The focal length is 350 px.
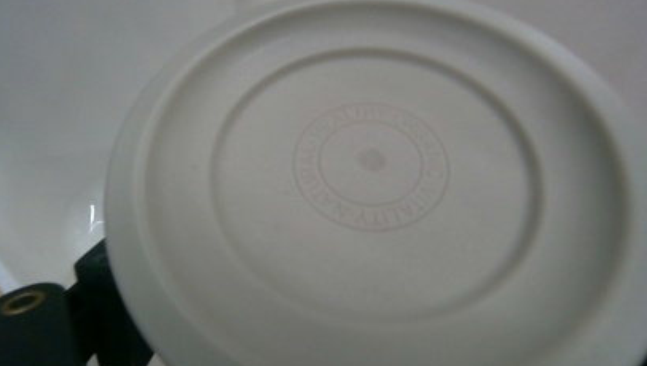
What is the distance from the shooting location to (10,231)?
10.9cm

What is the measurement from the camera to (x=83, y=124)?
0.426 ft

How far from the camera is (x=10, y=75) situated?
10.5 centimetres

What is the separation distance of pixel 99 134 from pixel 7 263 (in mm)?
71

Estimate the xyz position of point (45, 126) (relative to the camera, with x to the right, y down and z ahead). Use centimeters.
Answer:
(-9.7, -2.0, 11.9)

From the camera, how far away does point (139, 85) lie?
0.462ft

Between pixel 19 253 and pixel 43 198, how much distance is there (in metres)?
0.03

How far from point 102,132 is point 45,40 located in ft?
0.13

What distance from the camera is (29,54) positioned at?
0.11m

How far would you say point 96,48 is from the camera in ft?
0.40

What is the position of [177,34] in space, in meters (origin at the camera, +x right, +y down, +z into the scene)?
(-0.061, -0.062, 0.143)

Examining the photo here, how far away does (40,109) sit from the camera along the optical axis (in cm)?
11.5

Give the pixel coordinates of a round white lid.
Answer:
(375, 183)

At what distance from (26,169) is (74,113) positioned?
2.5 cm

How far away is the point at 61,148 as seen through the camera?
12.7 cm
